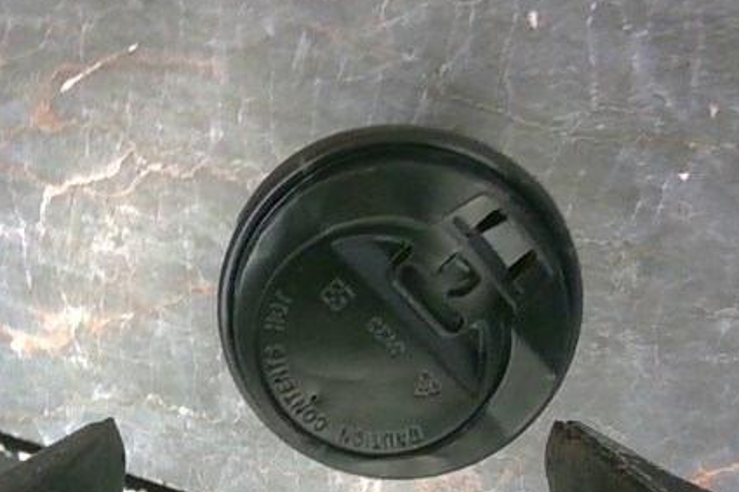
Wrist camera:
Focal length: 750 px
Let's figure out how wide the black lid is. My estimate is 86 mm.
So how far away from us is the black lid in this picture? It's about 172 mm away.
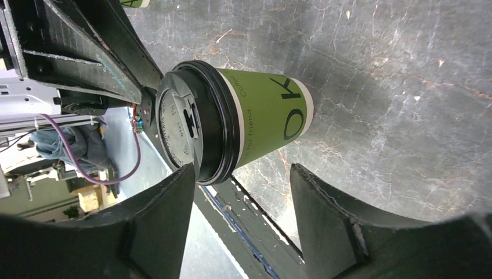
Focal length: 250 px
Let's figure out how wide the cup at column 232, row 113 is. My estimate is 78 mm.
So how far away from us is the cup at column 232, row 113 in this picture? It's about 149 mm away.
